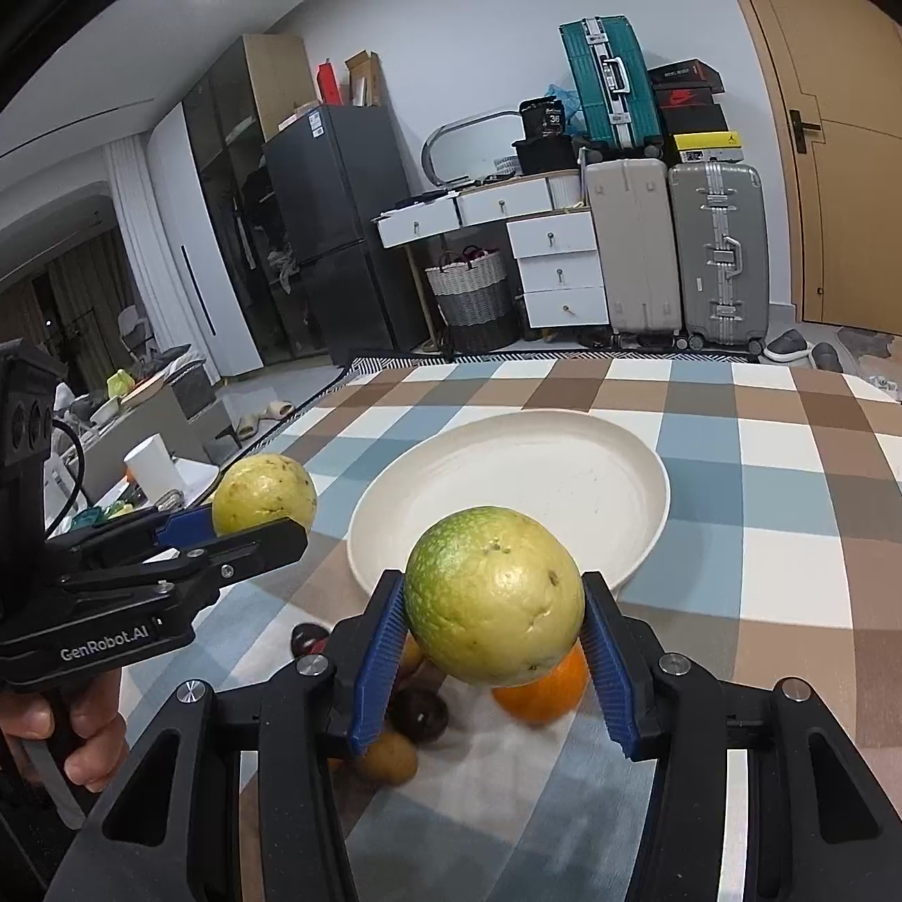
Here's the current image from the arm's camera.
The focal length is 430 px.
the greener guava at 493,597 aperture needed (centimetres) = 4.6
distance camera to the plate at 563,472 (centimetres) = 29.0
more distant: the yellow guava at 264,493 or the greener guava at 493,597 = yellow guava
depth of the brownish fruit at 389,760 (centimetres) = 13.8
